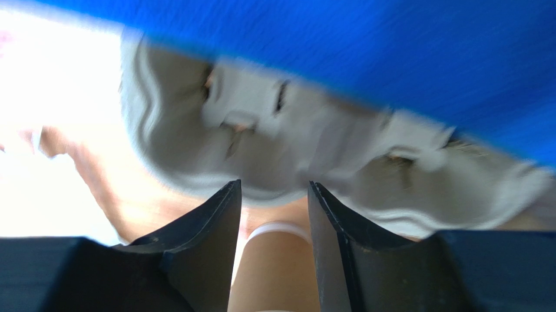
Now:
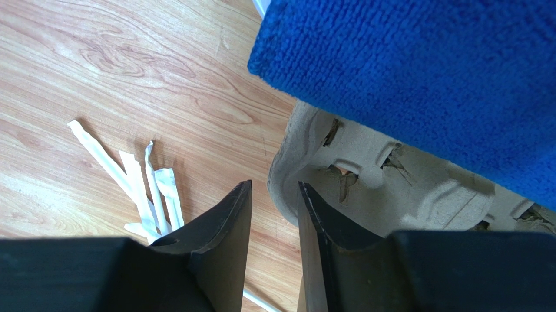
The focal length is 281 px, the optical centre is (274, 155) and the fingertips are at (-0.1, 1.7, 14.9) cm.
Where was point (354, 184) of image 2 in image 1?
[247, 138]
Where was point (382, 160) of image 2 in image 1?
[271, 106]
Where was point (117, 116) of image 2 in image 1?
out of view
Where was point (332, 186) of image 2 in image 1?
[220, 143]
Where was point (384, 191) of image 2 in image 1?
[282, 141]
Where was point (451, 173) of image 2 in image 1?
[324, 100]
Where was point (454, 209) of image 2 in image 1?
[336, 140]
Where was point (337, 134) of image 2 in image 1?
[214, 85]
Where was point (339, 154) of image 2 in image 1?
[226, 108]
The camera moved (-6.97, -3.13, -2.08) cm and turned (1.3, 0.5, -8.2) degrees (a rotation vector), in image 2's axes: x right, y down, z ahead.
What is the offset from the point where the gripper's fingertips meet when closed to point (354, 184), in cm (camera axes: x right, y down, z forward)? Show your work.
Match in image 1: (247, 138)
Lens distortion: small
Corrected for the turn = (247, 138) rotated by (-1.3, -0.5, 8.2) degrees = (247, 141)
Parallax in x = 247 - 354 = -107 px
Pixels from centre = 247 - 274 = -27 px
Depth = (focal length * move right - pixels from centre * move ahead) / parallax = (281 * (-6.97) - (-27) * (-2.08)) / (-107) = (-1958.57 - 56.16) / (-107) = -2014.73 / (-107) = 18.8 cm
Right of the camera = (x - centre x) * depth / focal length = (354 - 274) * 18.8 / 281 = 5.4 cm
Down from the camera = (y - centre y) * depth / focal length = (184 - 155) * 18.8 / 281 = 1.9 cm
From the fingertips = (right, down, depth) - fingertips = (5.4, 1.9, 18.8) - (-0.1, 1.7, 14.9) = (5.5, 0.2, 3.9) cm
Is that point where the fingertips would close? no
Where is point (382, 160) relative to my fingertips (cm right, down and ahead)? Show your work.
Match in image 1: (271, 106)
Lens distortion: small
Corrected for the turn = (271, 106) rotated by (-1.3, -0.5, 8.2) degrees = (275, 112)
Parallax in x = 275 - 382 = -107 px
Pixels from centre = 275 - 274 = 1 px
Depth = (focal length * move right - pixels from centre * move ahead) / parallax = (281 * (-6.97) - 1 * (-2.08)) / (-107) = (-1958.57 - (-2.08)) / (-107) = -1956.49 / (-107) = 18.3 cm
Right of the camera = (x - centre x) * depth / focal length = (382 - 274) * 18.3 / 281 = 7.0 cm
Down from the camera = (y - centre y) * depth / focal length = (160 - 155) * 18.3 / 281 = 0.3 cm
From the fingertips = (right, down, depth) - fingertips = (7.0, 0.3, 18.3) - (-0.1, 1.7, 14.9) = (7.1, -1.4, 3.4) cm
Is that point where the fingertips would close? no
